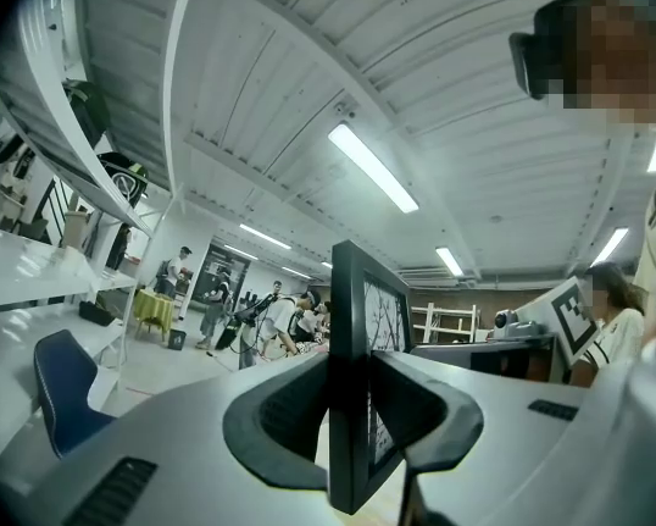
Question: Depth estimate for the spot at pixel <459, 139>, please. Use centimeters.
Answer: 124.9

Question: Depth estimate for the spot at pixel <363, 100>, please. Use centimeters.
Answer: 108.0

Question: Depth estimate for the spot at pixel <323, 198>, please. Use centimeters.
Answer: 281.4

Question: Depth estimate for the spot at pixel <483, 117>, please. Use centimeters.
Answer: 95.9

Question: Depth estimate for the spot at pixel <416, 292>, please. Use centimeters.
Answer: 462.7

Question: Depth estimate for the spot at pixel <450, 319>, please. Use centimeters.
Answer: 361.6

